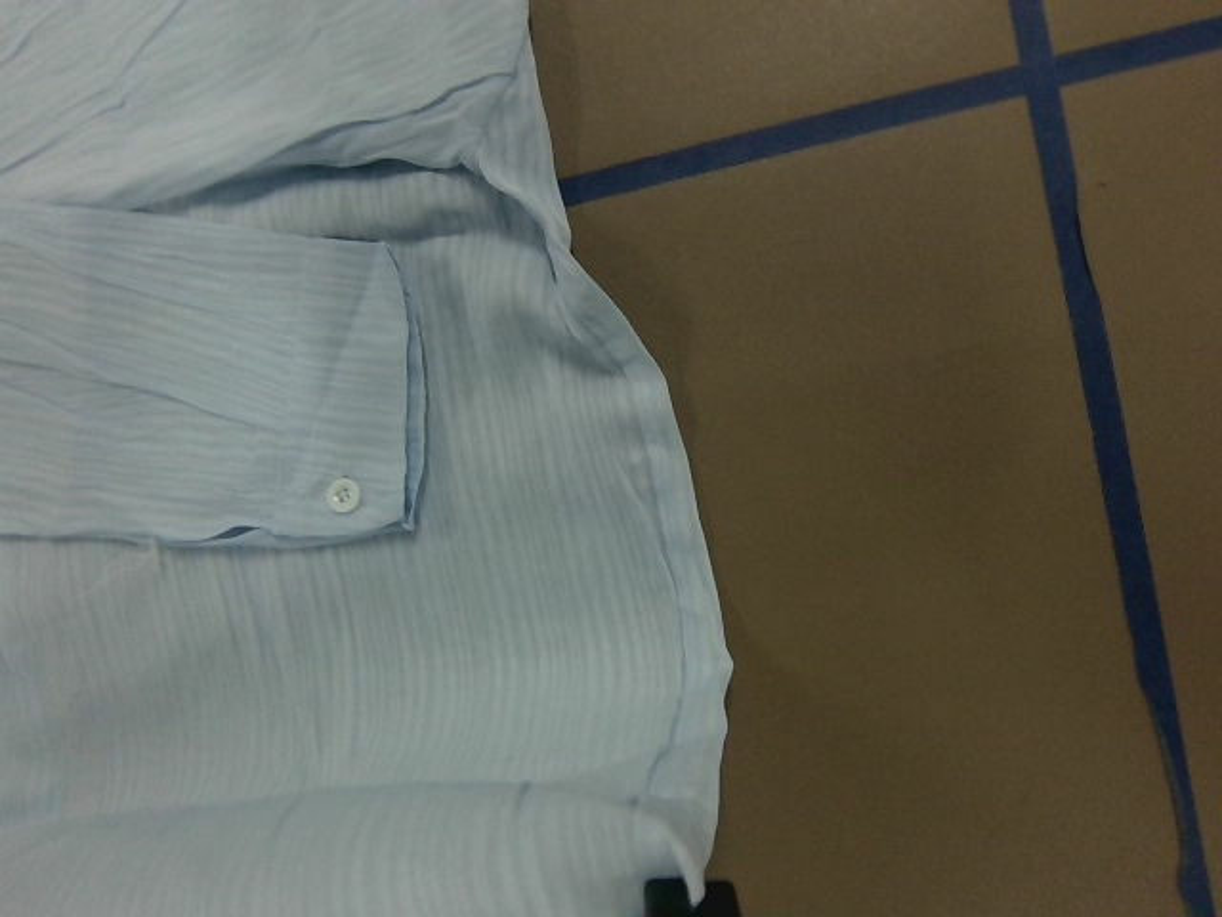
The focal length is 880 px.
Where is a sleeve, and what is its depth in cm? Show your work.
Location: (214, 383)
Edges: (207, 544), (213, 225)
Size in the image = sqrt((213 - 207)^2 + (544 - 225)^2) = 319 px
Actual size ≈ 11.7 cm
Depth = focal length * actual size / size in the image = 880 * 11.7 / 319 = 32.3 cm
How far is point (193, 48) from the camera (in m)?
0.328
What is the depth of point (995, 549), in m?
0.283
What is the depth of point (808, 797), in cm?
29.3
